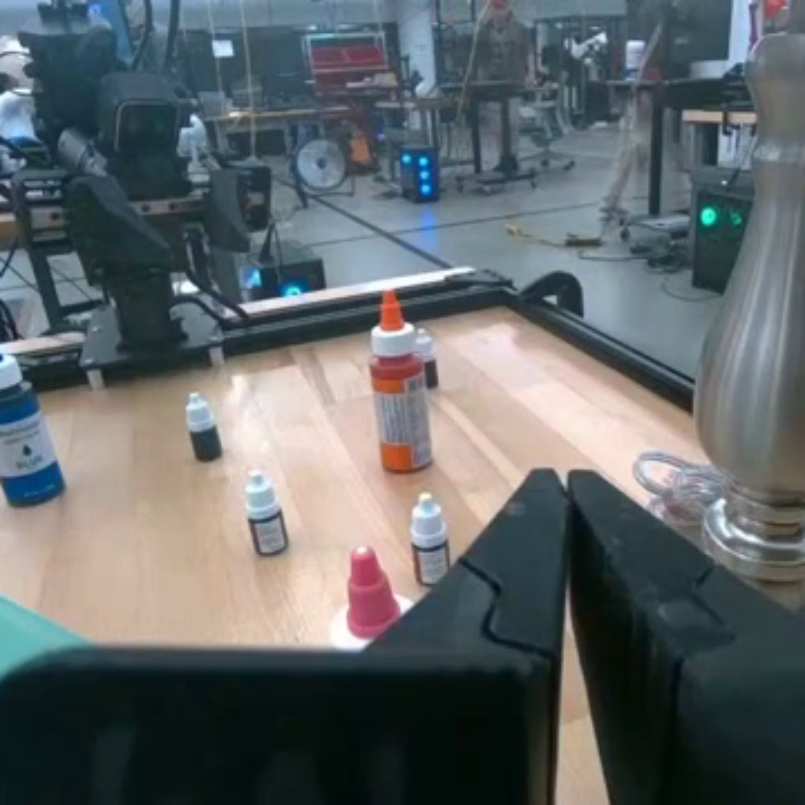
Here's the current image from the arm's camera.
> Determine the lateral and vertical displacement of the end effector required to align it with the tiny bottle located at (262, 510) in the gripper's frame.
Move 13.6 centimeters to the left and 14.3 centimeters down.
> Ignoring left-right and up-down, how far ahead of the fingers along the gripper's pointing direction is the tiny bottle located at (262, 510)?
25.8 centimeters forward.
